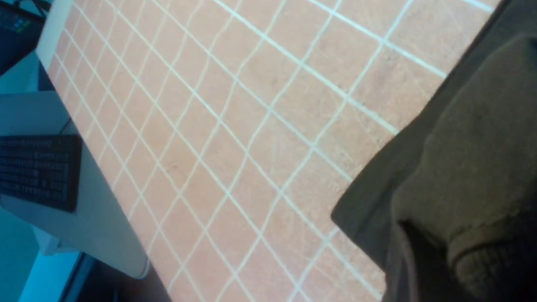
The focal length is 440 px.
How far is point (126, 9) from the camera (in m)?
0.51
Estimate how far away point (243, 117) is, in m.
0.34
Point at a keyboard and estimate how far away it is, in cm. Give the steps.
Location: (37, 158)
Endpoints: (37, 203), (39, 136)
Apparent span = √((39 - 37)² + (203 - 136)²) = 67 px
Real span ≈ 14.5 cm
Depth = focal length · real span / apparent span = 440 · 14.5 / 67 = 95.2 cm
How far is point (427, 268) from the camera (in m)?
0.09
